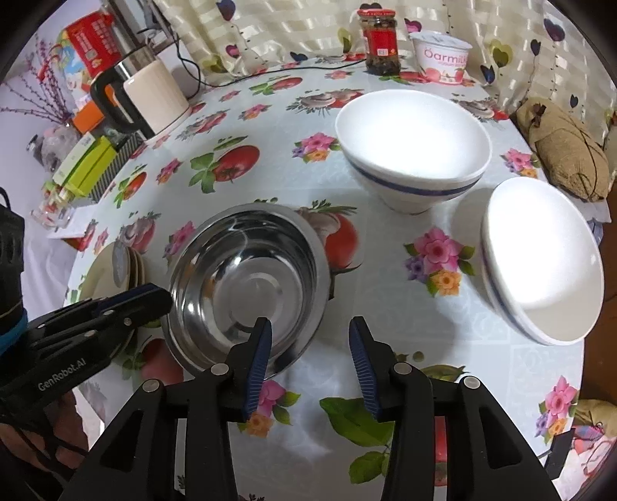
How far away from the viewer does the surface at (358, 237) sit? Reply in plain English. The surface at (358, 237) has a depth from the camera of 18.1cm.
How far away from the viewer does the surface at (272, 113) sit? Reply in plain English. The surface at (272, 113) has a depth from the camera of 30.6cm.
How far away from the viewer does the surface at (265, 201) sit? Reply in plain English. The surface at (265, 201) has a depth from the camera of 22.2cm.
